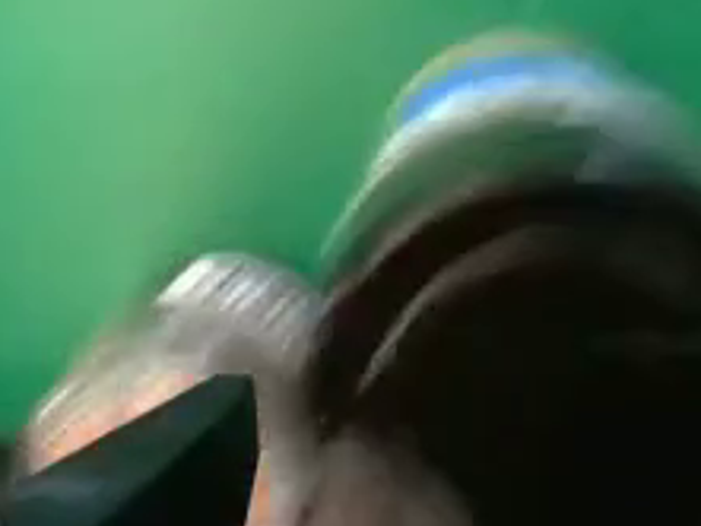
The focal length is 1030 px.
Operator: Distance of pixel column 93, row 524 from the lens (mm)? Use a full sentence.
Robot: Pixel column 93, row 524 appears at a camera distance of 72 millimetres.
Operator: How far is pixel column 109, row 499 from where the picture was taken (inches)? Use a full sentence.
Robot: Pixel column 109, row 499 lies at roughly 3.0 inches from the camera.
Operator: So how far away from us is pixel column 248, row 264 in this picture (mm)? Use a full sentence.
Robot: The camera sees pixel column 248, row 264 at a depth of 189 millimetres.
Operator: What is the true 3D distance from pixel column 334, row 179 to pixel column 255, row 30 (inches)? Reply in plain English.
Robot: Straight-line distance, pixel column 334, row 179 to pixel column 255, row 30: 1.2 inches.
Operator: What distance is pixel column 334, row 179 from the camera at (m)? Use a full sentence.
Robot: The distance between the lens and pixel column 334, row 179 is 0.186 metres.
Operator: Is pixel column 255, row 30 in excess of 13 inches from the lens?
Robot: no
